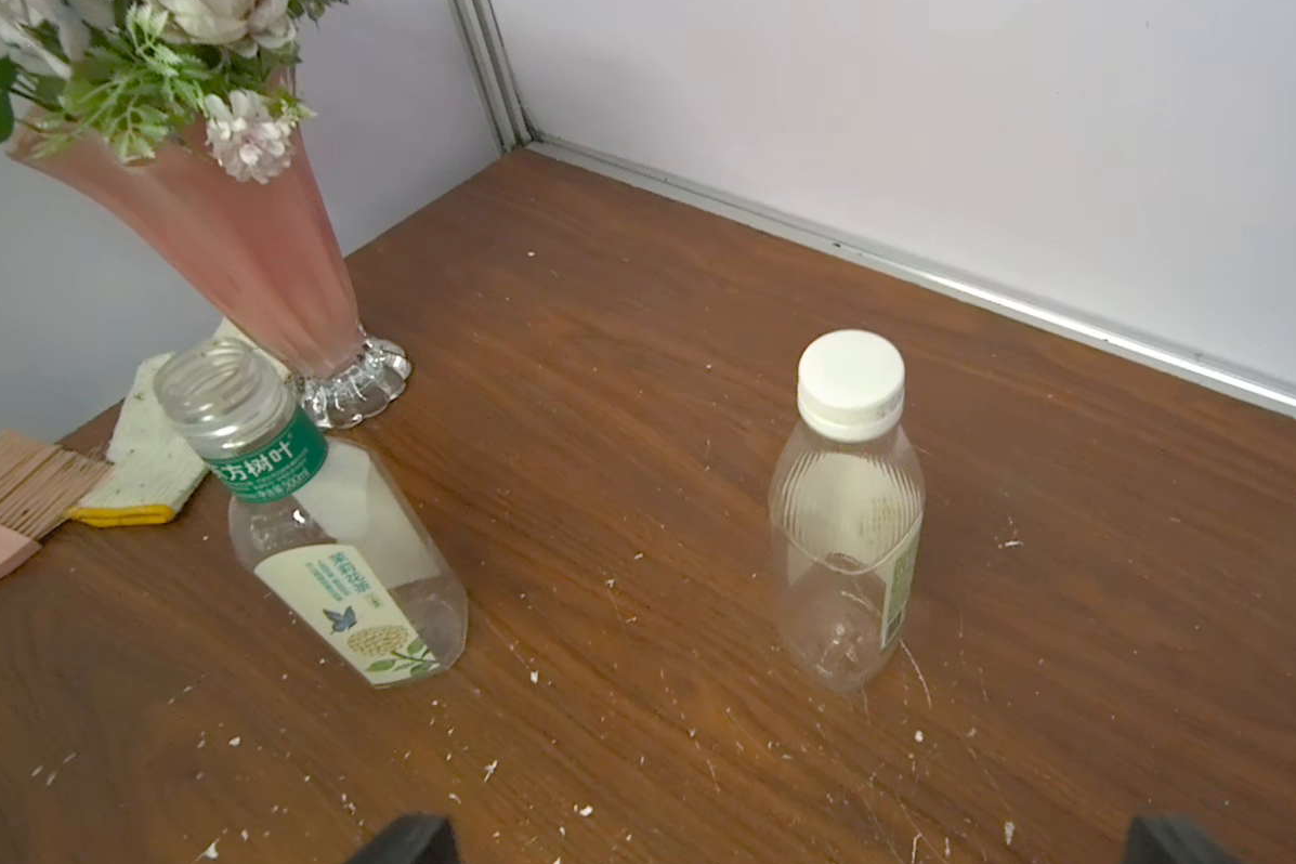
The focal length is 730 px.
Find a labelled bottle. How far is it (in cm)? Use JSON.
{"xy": [327, 533], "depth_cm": 33.1}
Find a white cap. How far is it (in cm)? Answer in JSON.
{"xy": [847, 362], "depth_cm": 28.3}
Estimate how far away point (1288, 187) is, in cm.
44.1
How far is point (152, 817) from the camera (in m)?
0.381
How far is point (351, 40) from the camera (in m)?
0.665
